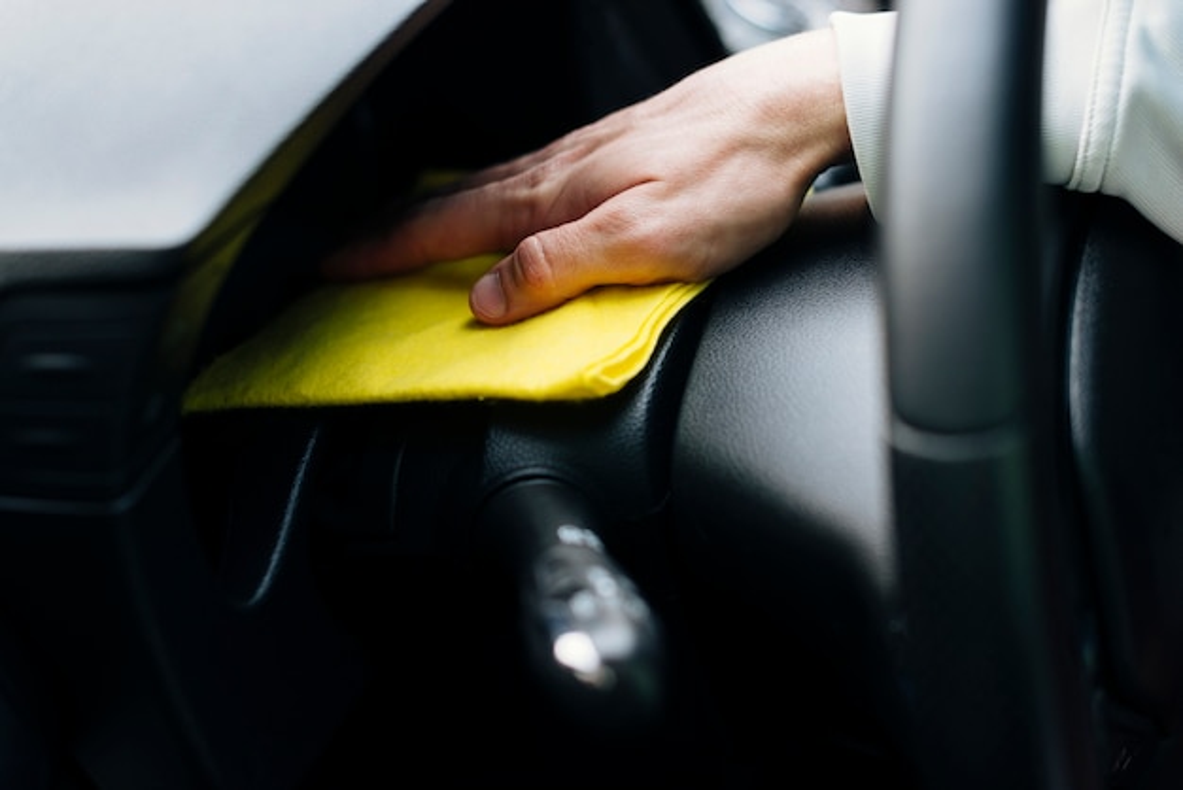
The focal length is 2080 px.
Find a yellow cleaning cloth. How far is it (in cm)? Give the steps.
Pixel: (437, 346)
Opposite edges: (191, 384), (705, 286)
Span in the image = √((705 − 191)² + (384 − 286)²) = 523 px
Actual span ≈ 16.5 cm
Depth = focal length × actual span / span in the image = 2080 × 16.5 / 523 = 65.6 cm
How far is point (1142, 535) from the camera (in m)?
0.602
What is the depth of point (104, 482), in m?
0.568
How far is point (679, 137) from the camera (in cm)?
67.7
